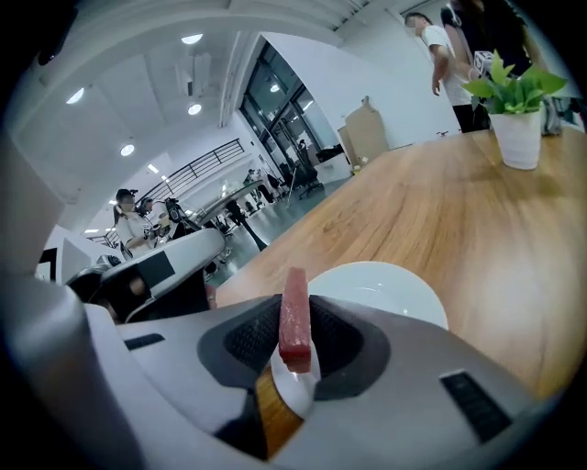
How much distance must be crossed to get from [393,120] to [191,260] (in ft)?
10.594

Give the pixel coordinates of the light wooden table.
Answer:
[477, 203]

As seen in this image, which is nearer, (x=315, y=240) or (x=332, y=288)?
(x=332, y=288)

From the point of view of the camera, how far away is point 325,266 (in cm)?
21.1

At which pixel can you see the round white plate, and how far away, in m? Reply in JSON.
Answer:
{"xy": [385, 285], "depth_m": 0.124}

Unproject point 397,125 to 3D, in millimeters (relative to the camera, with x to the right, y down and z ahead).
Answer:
(1817, -1934, 1799)

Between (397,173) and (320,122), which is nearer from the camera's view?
(397,173)

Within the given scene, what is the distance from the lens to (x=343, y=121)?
2430 mm

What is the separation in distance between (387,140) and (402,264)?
314.7 centimetres

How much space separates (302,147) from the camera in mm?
2862

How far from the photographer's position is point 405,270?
0.395 feet

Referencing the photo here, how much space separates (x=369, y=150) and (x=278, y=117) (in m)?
3.288

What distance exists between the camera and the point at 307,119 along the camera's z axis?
3289mm

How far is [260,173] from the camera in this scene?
5.608 metres

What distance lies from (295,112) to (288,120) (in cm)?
55.5

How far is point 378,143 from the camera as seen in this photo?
218.9cm

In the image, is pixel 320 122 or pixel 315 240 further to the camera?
pixel 320 122

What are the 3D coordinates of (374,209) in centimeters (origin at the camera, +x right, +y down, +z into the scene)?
(16.1, -4.7, 26.4)

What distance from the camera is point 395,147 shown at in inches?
82.32
